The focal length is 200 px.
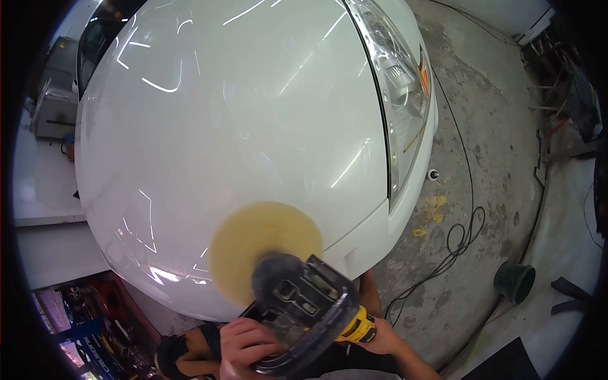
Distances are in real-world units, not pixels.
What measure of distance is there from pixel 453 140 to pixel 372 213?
3.477 feet

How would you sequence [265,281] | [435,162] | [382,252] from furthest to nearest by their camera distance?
[435,162] > [382,252] > [265,281]

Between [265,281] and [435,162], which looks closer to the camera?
[265,281]

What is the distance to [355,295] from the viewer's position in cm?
18.6

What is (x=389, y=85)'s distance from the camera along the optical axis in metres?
0.319

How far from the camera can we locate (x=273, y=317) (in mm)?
235

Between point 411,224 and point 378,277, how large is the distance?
1.215 ft

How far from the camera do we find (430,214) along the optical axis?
39.86 inches

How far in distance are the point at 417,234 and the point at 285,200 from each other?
0.995 m

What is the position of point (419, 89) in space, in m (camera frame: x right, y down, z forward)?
(0.235, -0.221, 0.343)

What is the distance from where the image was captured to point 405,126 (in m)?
0.425

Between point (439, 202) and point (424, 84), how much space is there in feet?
2.981

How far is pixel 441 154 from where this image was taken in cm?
101.7

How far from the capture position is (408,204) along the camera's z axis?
0.462m

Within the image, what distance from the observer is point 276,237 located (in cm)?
32.6

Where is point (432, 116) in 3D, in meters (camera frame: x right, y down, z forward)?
(0.318, -0.194, 0.421)

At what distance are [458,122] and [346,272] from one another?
124.9cm

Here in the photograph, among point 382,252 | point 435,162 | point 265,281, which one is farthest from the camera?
point 435,162

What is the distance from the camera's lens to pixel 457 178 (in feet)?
3.278

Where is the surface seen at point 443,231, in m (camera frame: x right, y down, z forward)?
(0.816, 0.269, 1.001)

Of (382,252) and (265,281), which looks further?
(382,252)

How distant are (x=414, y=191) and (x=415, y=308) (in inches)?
42.08
